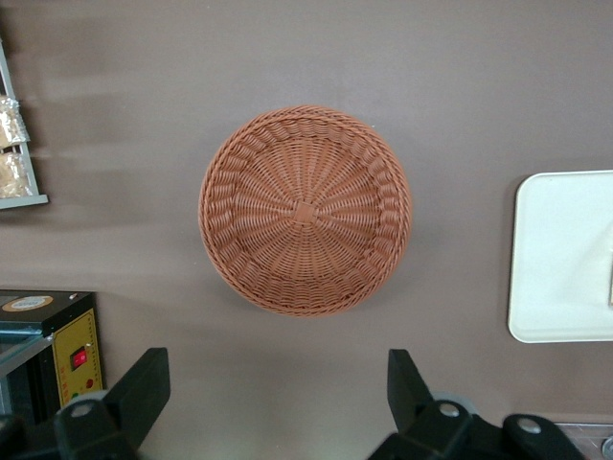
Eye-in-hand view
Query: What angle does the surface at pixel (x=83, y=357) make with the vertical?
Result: about 2 degrees
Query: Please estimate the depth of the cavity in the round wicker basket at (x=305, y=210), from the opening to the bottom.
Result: about 5 cm
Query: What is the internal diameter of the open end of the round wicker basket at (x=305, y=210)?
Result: about 27 cm
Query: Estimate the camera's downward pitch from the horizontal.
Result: about 79 degrees
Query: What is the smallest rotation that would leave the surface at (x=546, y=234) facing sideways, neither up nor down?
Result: about 90 degrees
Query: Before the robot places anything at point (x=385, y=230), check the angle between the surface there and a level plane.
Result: about 53 degrees
